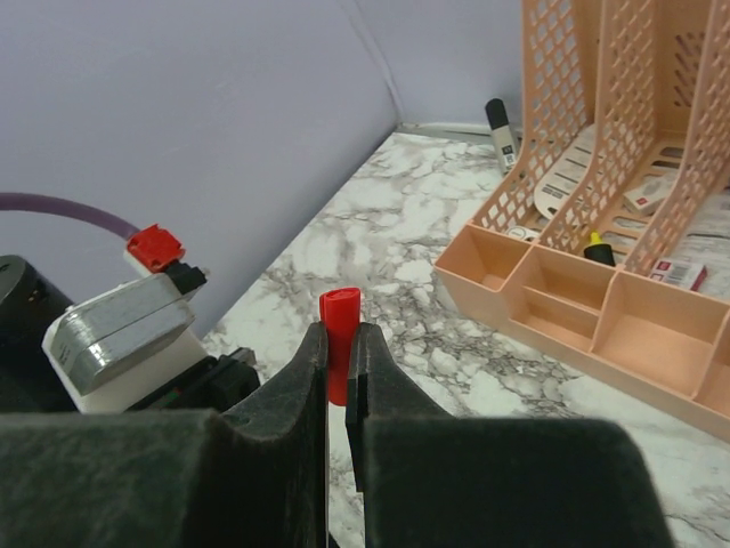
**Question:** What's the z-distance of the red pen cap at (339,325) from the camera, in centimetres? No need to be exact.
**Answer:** 14 cm

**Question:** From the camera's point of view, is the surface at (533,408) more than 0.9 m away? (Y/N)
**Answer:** N

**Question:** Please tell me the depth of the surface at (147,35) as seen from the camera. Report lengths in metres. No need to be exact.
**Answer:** 0.58 m

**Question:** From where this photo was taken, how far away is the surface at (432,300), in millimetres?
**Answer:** 556 mm

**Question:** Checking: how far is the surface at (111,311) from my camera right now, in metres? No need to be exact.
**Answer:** 0.16 m

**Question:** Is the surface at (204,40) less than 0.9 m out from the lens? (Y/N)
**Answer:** Y

